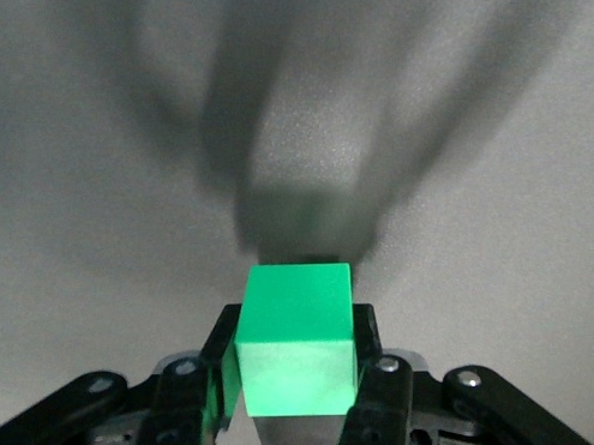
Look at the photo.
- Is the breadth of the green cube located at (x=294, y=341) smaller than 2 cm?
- Nope.
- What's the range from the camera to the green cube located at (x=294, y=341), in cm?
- The depth is 13.4 cm.
